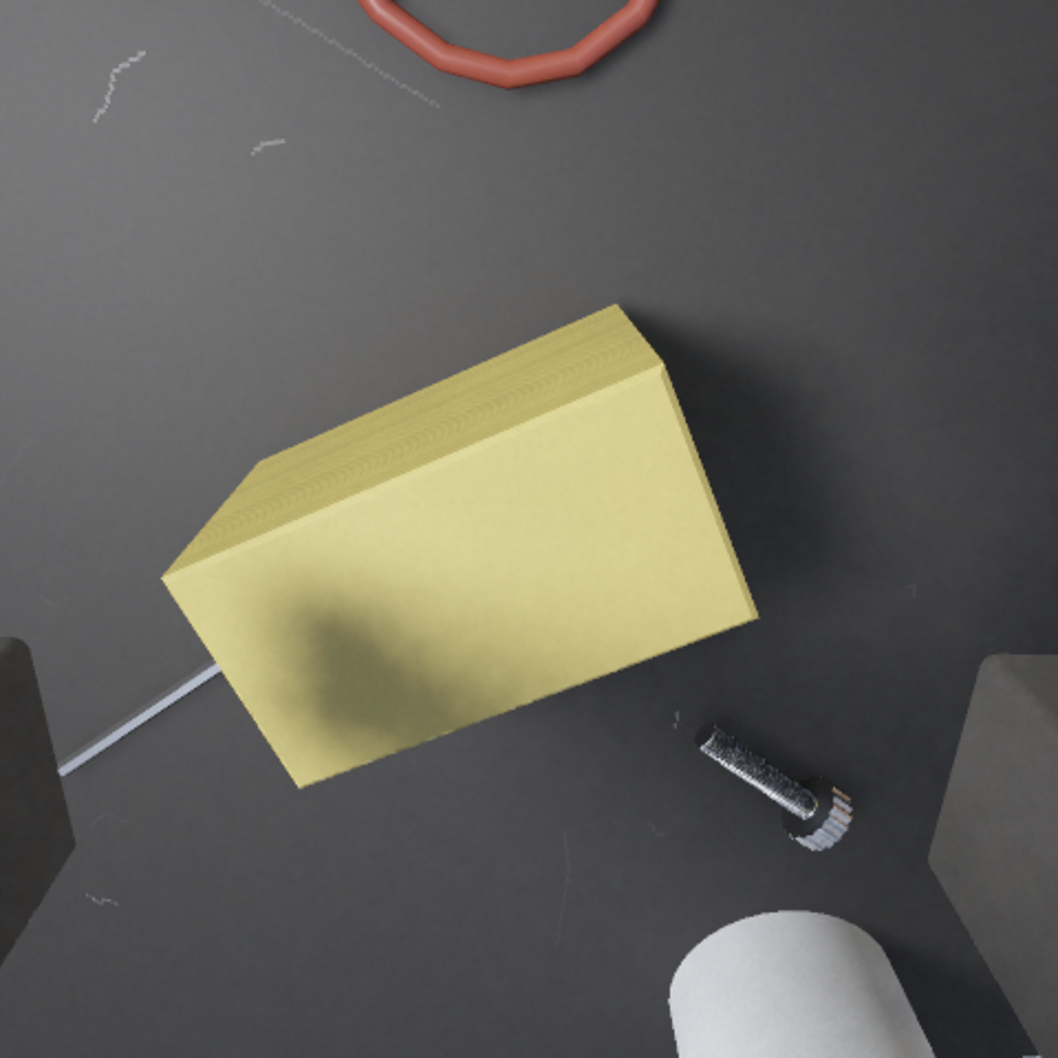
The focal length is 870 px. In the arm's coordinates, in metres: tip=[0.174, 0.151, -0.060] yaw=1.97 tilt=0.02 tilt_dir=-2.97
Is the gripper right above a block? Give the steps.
Block: pixel (463, 552)
Where the gripper would land: (504, 603)
Error right in the picture ≈ -0.005 m
Error up in the picture ≈ 0.008 m
Picture right, in the arm's axes = (cos(yaw), sin(yaw)) = (cos(1.97), sin(1.97)) = (-0.389, 0.921)
Picture up, in the arm's axes = (-sin(yaw), cos(yaw)) = (-0.921, -0.389)
Move = error right * picture right + error up * picture up = -0.005 * (-0.389, 0.921) + 0.008 * (-0.921, -0.389) = (-0.005, -0.008) m
Target = tip + move = (0.174, 0.151) + (-0.005, -0.008) = (0.169, 0.143) m
Length of the move = sqrt((-0.005)^2 + (-0.008)^2) = 0.009 m
Lined up (within 0.02 m)? 0.009 < 0.02, so yes
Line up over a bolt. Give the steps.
Bolt: pixel (803, 801)
Where the gripper would land: (504, 603)
Error right in the picture ≈ 0.062 m
Error up in the picture ≈ -0.066 m
Picture right, in the arm's axes = (cos(yaw), sin(yaw)) = (cos(1.97), sin(1.97)) = (-0.389, 0.921)
Picture up, in the arm's axes = (-sin(yaw), cos(yaw)) = (-0.921, -0.389)
Move = error right * picture right + error up * picture up = 0.062 * (-0.389, 0.921) + (-0.066) * (-0.921, -0.389) = (0.037, 0.083) m
Target = tip + move = (0.174, 0.151) + (0.037, 0.083) = (0.211, 0.234) m
Length of the move = sqrt(0.037^2 + 0.083^2) = 0.091 m
Lined up before moving (within 0.02 m)? 0.091 >= 0.02, so no
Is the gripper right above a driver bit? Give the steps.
Driver bit: pixel (139, 717)
Where the gripper would land: (504, 603)
Error right in the picture ≈ -0.075 m
Error up in the picture ≈ -0.053 m
Picture right, in the arm's axes = (cos(yaw), sin(yaw)) = (cos(1.97), sin(1.97)) = (-0.389, 0.921)
Picture up, in the arm's axes = (-sin(yaw), cos(yaw)) = (-0.921, -0.389)
Move = error right * picture right + error up * picture up = -0.075 * (-0.389, 0.921) + (-0.053) * (-0.921, -0.389) = (0.078, -0.048) m
Target = tip + move = (0.174, 0.151) + (0.078, -0.048) = (0.252, 0.103) m
Length of the move = sqrt(0.078^2 + (-0.048)^2) = 0.092 m
Lined up (within 0.02 m)? 0.092 >= 0.02, so no
